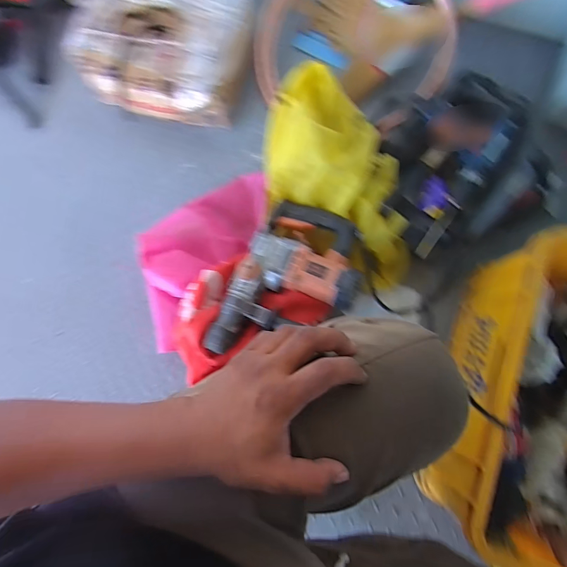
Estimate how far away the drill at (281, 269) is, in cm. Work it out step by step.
Edge pixels: (290, 202), (219, 355)
Physical size ≈ 32.8 cm
Size in the image = √((290 - 219)² + (355 - 202)²) = 169 px
Focal length ≈ 350 px
Depth = focal length · physical size / size in the image = 350 · 32.8 / 169 = 67.9 cm
